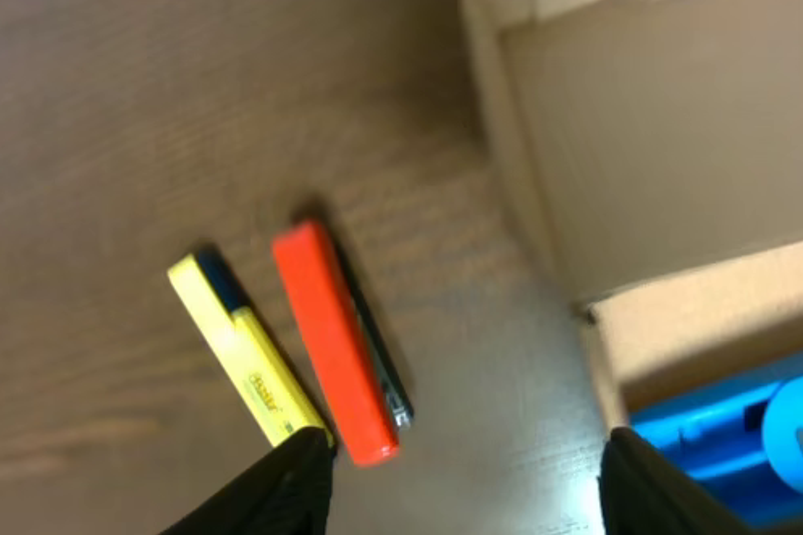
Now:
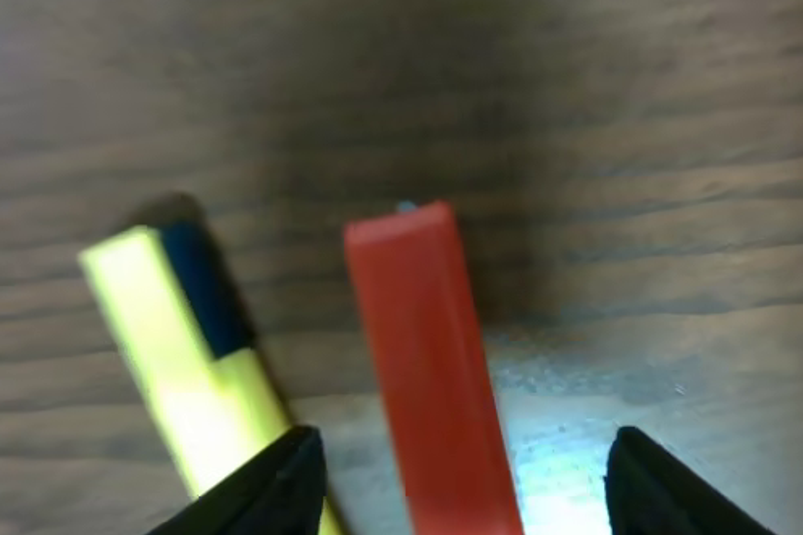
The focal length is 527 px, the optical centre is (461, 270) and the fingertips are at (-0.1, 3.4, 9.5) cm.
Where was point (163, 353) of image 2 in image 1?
[206, 318]
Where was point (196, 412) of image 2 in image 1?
[226, 343]
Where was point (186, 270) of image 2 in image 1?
[211, 274]
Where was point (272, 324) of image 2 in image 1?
[258, 297]
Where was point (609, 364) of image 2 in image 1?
[431, 290]
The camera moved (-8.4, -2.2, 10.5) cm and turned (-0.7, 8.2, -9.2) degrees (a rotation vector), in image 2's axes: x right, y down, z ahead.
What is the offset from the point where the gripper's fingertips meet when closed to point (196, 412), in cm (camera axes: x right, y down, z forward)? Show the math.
Match in image 1: (226, 343)
Lens distortion: small
With the camera's turn undone = (226, 343) rotated by (0.7, -8.2, 9.2) degrees = (120, 294)
Shift in y = 294 - 412 = -118 px
Pixels from centre = 294 - 270 = 24 px
Depth = (focal length · move down - pixels from centre · move ahead) / shift = (527 · (-2.2) - 24 · 10.5) / (-118) = (-1159.4 - 252) / (-118) = -1411.4 / (-118) = 12.0 cm
Right of the camera = (x - centre x) · depth / focal length = (196 - 461) · 12.0 / 527 = -6.0 cm
Down from the camera = (y - centre y) · depth / focal length = (412 - 270) · 12.0 / 527 = 3.2 cm
From the fingertips = (right, down, depth) - fingertips = (-6.0, 3.2, 12.0) - (-0.1, 3.4, 9.5) = (-5.9, -0.2, 2.5) cm
Between the fingers? no
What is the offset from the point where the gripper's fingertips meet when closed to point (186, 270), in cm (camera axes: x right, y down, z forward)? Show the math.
Match in image 1: (211, 274)
Lens distortion: small
With the camera's turn undone = (211, 274) rotated by (0.7, -8.2, 9.2) degrees = (115, 218)
Shift in x = 115 - 186 = -71 px
Pixels from centre = 115 - 461 = -346 px
Depth = (focal length · move right - pixels from centre · move ahead) / shift = (527 · (-8.4) - (-346) · 10.5) / (-71) = (-4426.8 - (-3633)) / (-71) = -793.8 / (-71) = 11.2 cm
Right of the camera = (x - centre x) · depth / focal length = (186 - 461) · 11.2 / 527 = -5.8 cm
Down from the camera = (y - centre y) · depth / focal length = (270 - 270) · 11.2 / 527 = 0.0 cm
From the fingertips = (right, down, depth) - fingertips = (-5.8, 0.0, 11.2) - (-0.1, 3.4, 9.5) = (-5.7, -3.4, 1.7) cm
Between the fingers? no
